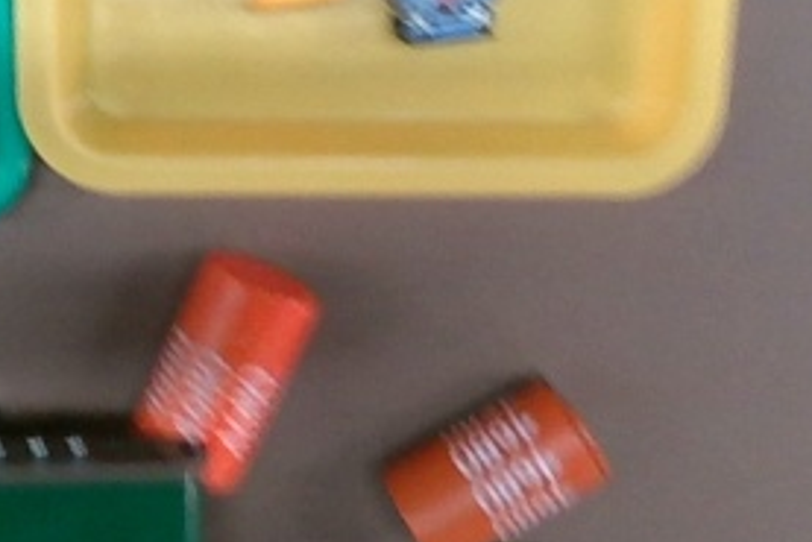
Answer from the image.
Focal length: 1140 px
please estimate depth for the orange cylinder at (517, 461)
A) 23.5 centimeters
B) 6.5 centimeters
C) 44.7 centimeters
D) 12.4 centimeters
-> C)
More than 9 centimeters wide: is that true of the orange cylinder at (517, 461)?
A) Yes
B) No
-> B)
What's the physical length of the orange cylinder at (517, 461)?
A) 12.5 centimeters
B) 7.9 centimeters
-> B)
